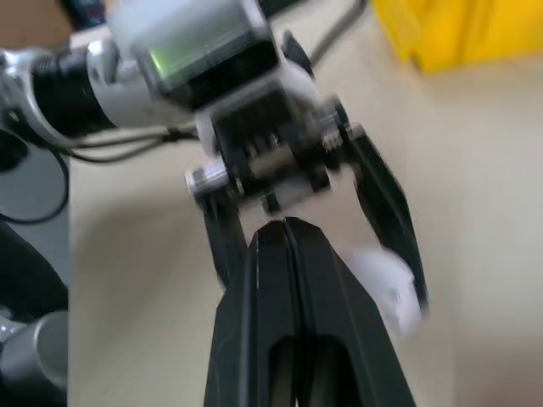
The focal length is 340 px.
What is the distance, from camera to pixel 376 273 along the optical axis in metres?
0.12

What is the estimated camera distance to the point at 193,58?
107mm

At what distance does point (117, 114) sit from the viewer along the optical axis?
0.724 feet

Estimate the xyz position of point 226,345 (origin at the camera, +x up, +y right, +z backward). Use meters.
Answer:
(-0.025, -0.007, -0.060)

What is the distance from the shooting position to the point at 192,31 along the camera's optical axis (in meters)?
0.10

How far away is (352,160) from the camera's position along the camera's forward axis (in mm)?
149

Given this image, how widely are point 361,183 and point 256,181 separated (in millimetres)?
47

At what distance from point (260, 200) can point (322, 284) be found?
92 mm

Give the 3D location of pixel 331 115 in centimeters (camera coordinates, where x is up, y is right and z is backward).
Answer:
(3.9, 2.8, -14.8)

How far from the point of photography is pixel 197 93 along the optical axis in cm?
12.2

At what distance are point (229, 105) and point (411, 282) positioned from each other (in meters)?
0.10

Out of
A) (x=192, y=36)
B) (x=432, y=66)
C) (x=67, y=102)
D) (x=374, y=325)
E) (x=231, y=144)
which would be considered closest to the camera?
(x=374, y=325)

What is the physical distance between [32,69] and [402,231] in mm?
242

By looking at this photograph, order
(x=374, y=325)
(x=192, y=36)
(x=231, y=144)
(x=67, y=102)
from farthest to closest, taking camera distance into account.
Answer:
1. (x=67, y=102)
2. (x=231, y=144)
3. (x=192, y=36)
4. (x=374, y=325)

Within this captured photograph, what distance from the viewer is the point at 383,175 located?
143 mm

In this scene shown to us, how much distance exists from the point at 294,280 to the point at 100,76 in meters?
0.20

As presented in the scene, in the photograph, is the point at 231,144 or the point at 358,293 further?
the point at 231,144

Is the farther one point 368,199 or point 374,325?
point 368,199

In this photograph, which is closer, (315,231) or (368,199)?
(315,231)

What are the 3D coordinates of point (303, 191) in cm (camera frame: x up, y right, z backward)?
(0.6, 1.7, -15.6)

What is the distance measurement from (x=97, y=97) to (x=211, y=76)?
13.5 cm

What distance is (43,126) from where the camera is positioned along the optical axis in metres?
0.22

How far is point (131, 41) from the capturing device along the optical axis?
0.11 m
